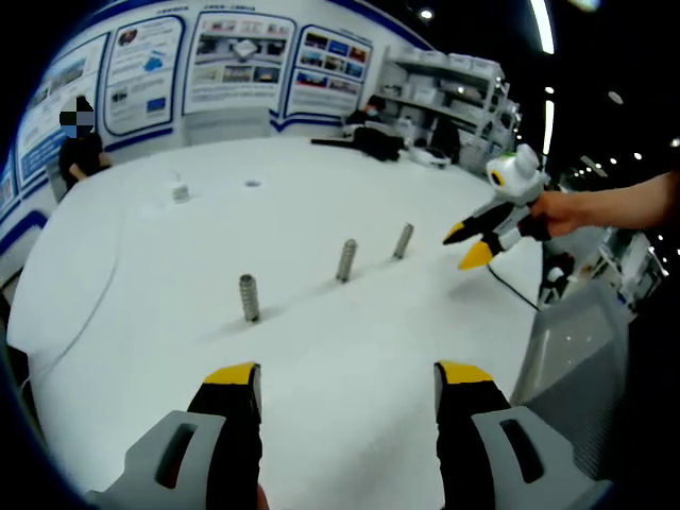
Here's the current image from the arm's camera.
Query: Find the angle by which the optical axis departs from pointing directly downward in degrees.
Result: 53
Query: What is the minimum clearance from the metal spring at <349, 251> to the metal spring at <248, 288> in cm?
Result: 10.6
